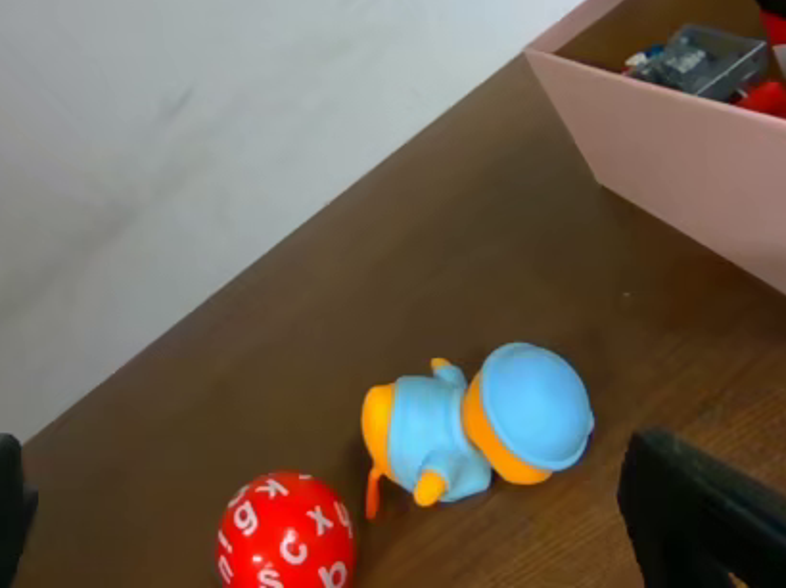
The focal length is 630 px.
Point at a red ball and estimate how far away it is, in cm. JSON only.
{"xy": [284, 548], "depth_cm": 26.1}
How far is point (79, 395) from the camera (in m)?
0.683
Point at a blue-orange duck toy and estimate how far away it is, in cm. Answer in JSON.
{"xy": [451, 431], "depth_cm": 27.6}
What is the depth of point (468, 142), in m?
0.543
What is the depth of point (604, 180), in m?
0.373
